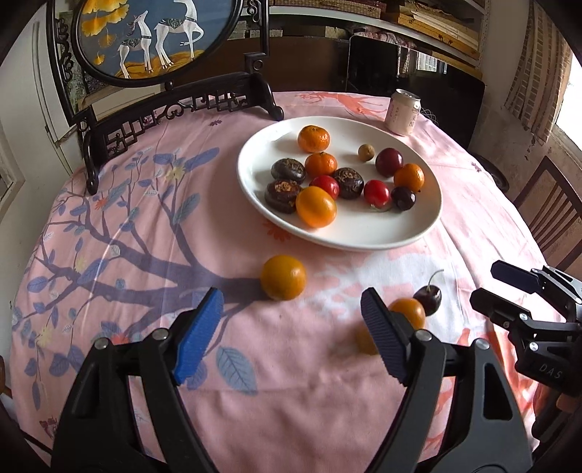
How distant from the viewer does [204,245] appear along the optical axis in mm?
207

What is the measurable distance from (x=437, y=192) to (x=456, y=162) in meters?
0.18

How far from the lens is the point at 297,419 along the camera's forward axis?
0.392ft

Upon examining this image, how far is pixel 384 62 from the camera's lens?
1.81 m

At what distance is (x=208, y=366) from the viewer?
0.463 ft

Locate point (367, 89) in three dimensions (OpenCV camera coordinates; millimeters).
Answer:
(910, -1684, 2160)

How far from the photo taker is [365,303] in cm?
11.2

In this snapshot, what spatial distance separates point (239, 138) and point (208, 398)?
34.7 cm

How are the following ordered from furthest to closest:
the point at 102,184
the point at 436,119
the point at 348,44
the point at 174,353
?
the point at 436,119
the point at 348,44
the point at 102,184
the point at 174,353

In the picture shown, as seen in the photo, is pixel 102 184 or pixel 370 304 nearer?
pixel 370 304

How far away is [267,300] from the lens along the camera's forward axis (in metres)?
0.18

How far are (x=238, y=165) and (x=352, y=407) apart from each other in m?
0.25

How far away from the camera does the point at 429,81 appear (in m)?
1.46

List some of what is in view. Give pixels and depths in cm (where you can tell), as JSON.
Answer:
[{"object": "lone round orange", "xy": [283, 277], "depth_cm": 16.2}, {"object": "white plate", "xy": [411, 233]}]

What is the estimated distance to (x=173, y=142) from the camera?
0.34 meters

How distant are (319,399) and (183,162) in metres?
0.33

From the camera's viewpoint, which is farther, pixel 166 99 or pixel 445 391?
pixel 166 99

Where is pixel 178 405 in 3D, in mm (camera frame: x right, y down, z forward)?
(-32, 49, 42)
